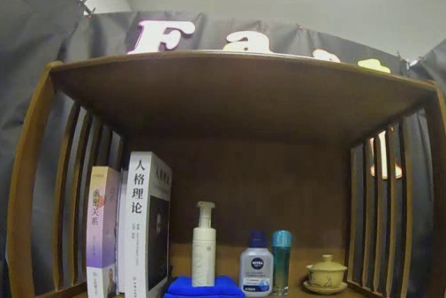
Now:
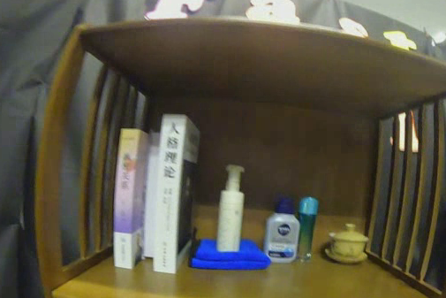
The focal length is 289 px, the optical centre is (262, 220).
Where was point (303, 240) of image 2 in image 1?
[278, 274]
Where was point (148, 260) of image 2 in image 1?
[121, 295]
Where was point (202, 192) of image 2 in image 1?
[177, 231]
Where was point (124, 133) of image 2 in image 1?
[94, 170]
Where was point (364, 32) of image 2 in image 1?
[336, 61]
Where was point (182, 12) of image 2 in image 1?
[158, 50]
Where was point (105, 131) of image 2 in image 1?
[77, 168]
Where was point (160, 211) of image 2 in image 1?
[129, 246]
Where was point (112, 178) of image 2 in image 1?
[84, 214]
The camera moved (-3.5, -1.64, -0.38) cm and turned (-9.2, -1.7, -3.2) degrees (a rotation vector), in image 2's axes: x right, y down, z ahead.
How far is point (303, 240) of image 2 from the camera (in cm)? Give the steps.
Match in image 1: (278, 274)
Lens distortion: too large to triangulate
Estimated depth ~ 56.1 cm
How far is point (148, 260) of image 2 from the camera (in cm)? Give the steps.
Match in image 1: (121, 295)
Lens distortion: too large to triangulate
Estimated depth ~ 46.7 cm
